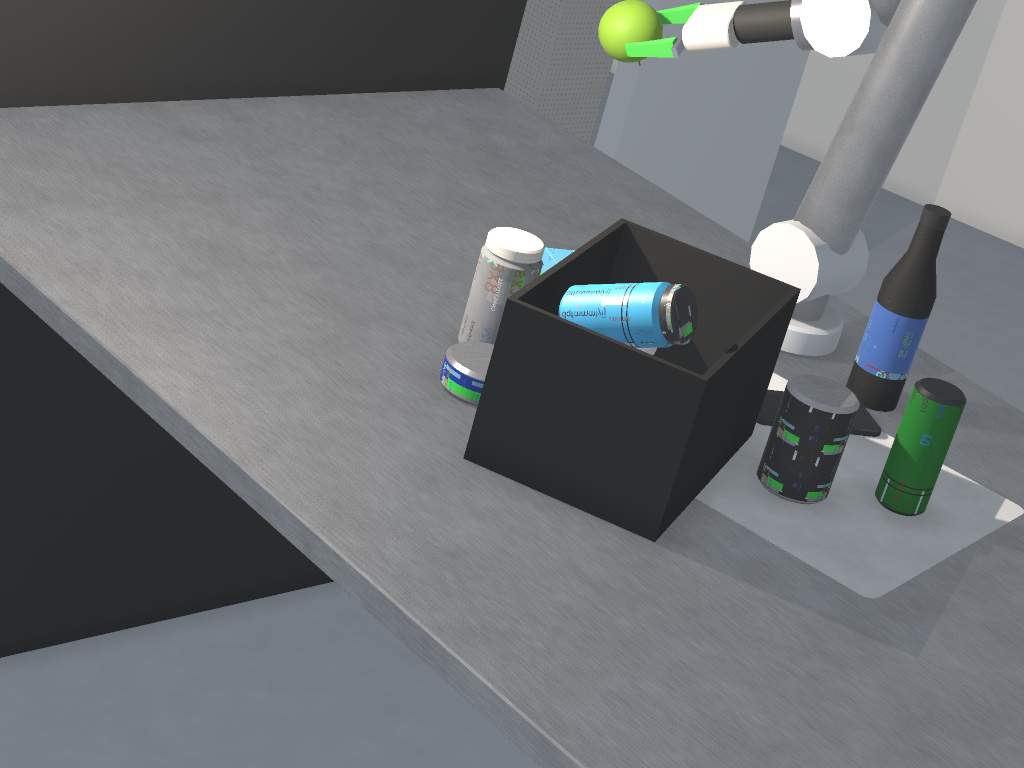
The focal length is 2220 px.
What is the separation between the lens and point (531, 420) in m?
2.05

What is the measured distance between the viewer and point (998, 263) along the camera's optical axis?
5.52m

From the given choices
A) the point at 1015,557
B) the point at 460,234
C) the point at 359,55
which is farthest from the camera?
the point at 359,55

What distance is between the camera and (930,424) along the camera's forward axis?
2.17 metres

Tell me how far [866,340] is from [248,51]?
2.915 ft

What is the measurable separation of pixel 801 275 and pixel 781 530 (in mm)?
446

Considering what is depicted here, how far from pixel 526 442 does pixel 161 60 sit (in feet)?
2.96

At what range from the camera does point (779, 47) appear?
4.60m

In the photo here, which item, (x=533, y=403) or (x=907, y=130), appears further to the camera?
(x=907, y=130)

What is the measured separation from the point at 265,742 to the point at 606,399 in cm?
117.2

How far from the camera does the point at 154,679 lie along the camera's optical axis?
10.060ft

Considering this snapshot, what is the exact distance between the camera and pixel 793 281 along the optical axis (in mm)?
2487

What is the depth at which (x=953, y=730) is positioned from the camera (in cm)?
187.6

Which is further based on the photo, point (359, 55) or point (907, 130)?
point (359, 55)

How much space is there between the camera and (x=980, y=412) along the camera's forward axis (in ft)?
8.22

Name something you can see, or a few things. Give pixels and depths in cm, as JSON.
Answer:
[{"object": "bottle", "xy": [899, 317], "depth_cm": 238.9}, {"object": "can", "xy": [807, 439], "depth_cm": 215.0}]

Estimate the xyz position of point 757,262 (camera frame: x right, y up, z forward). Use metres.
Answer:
(0.279, 0.138, 2.516)

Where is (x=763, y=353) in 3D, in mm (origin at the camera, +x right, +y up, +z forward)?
(247, 30, 2175)
